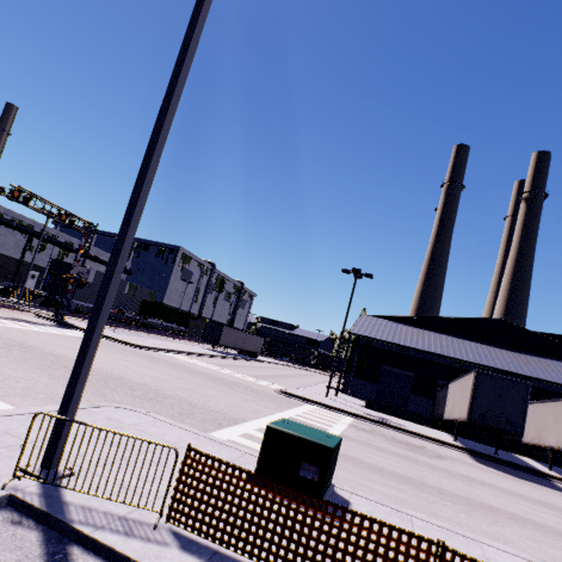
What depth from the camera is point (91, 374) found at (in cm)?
1440

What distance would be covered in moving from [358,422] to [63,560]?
1924 cm

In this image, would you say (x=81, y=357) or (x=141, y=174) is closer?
(x=81, y=357)

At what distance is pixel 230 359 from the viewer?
4544cm

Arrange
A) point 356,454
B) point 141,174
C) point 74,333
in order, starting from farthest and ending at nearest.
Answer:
1. point 74,333
2. point 356,454
3. point 141,174

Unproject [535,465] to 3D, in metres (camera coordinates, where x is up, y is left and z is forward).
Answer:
(-10.67, -14.54, 21.42)

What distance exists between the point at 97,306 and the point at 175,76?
384 cm

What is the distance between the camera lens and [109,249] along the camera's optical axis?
7540 cm

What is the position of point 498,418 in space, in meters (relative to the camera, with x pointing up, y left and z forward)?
(-7.10, -11.11, 19.27)

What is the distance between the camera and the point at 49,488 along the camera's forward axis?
4879 millimetres

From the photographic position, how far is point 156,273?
233 feet

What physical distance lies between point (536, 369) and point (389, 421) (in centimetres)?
1428

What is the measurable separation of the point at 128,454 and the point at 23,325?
70.9 ft

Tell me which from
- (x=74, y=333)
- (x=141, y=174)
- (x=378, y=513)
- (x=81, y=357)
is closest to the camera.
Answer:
(x=81, y=357)

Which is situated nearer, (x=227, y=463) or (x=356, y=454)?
(x=227, y=463)

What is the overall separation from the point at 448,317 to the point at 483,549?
31.3 meters

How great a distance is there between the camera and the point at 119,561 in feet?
13.0

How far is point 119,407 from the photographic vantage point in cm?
973

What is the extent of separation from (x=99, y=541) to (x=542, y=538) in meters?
10.7

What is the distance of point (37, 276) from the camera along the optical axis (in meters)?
55.9

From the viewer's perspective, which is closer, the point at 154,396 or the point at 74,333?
the point at 154,396

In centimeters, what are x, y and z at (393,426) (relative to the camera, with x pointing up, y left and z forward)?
(-871, -664, 2221)

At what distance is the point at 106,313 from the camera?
18.7 feet
